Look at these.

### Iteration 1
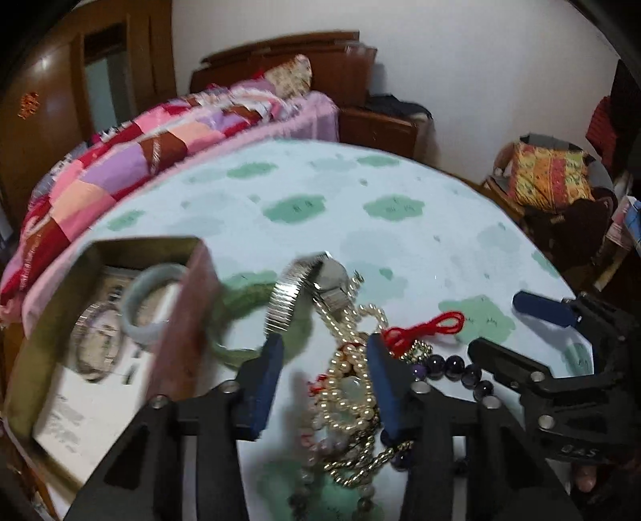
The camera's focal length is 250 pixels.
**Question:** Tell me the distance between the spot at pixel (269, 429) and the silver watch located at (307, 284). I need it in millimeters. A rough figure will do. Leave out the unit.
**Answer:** 101

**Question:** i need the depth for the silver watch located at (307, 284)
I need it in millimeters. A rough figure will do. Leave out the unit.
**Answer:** 177

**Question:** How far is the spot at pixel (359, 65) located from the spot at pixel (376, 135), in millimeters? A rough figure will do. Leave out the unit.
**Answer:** 540

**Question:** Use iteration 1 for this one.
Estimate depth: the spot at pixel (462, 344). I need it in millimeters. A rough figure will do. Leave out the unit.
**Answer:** 148


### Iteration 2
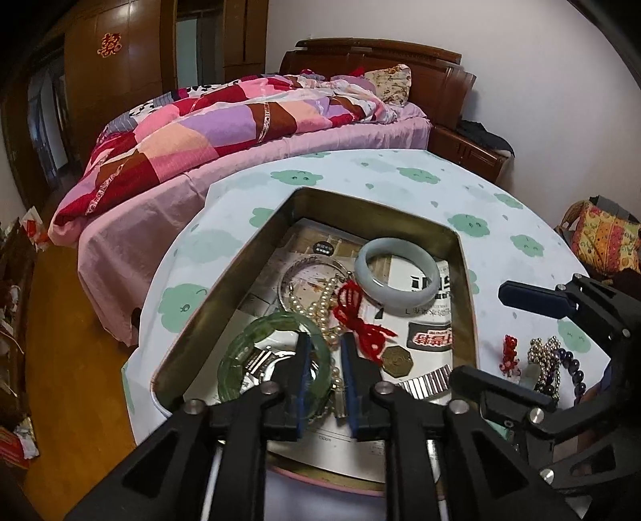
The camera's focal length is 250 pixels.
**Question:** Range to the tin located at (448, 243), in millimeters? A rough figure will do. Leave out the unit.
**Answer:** 195

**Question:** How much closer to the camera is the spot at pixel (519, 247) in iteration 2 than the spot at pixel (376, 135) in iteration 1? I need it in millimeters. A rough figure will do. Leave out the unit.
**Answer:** 1056

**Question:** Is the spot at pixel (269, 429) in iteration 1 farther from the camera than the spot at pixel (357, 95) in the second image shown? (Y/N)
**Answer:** N


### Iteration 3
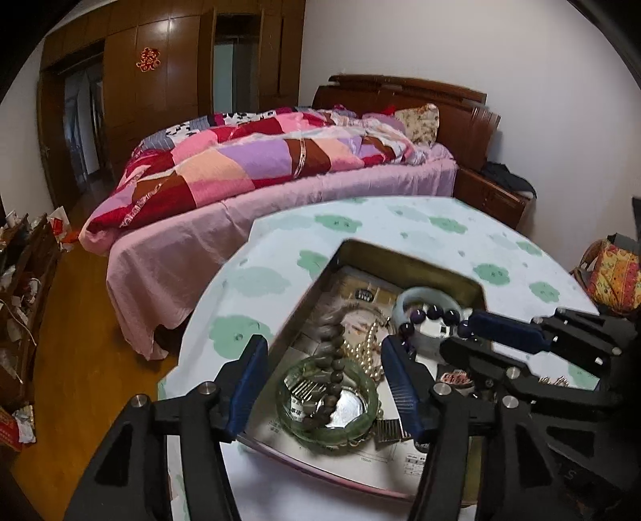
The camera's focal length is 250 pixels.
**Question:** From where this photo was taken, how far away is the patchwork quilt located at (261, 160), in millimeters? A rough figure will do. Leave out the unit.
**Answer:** 759

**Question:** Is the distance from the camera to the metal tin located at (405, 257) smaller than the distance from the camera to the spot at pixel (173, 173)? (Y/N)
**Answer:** Y

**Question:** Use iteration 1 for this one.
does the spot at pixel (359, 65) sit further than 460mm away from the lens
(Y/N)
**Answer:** Y

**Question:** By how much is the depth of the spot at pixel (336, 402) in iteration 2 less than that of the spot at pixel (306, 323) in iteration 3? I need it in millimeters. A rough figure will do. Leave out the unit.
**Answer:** 82

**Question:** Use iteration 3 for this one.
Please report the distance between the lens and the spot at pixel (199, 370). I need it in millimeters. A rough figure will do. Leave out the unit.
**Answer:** 164

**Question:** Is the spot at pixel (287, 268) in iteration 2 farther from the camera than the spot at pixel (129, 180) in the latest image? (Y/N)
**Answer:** N

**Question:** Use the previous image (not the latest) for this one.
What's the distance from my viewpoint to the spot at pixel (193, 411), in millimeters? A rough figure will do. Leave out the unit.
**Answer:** 61

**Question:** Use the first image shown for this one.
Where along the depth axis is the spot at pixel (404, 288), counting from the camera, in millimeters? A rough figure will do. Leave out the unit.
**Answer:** 182

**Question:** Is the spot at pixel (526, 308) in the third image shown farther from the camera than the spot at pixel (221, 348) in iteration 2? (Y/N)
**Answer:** Y

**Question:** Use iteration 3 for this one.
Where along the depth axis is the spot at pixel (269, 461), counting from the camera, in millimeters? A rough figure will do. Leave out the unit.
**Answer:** 115

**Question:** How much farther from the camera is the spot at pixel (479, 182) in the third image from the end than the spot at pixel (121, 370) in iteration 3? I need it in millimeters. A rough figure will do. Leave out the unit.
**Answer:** 785

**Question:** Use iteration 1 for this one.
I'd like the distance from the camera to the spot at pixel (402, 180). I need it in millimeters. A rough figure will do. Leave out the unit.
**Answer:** 290

